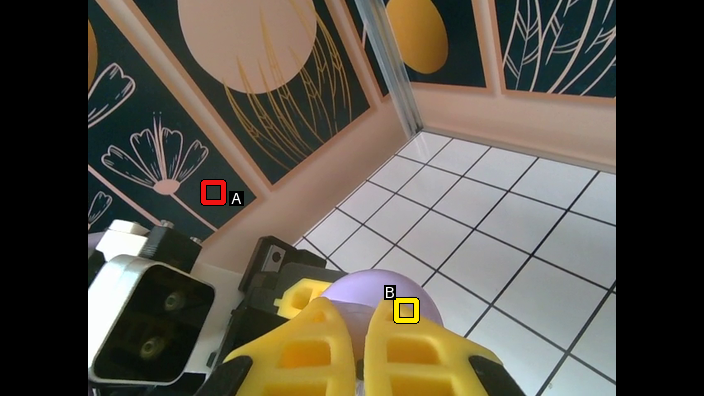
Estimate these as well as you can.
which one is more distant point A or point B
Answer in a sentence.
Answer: In terms of distance to the camera, between point A and point B the larger belongs to point A.
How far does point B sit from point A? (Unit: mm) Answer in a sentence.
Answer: Measured point to point, point A and point B are 644 millimetres apart.
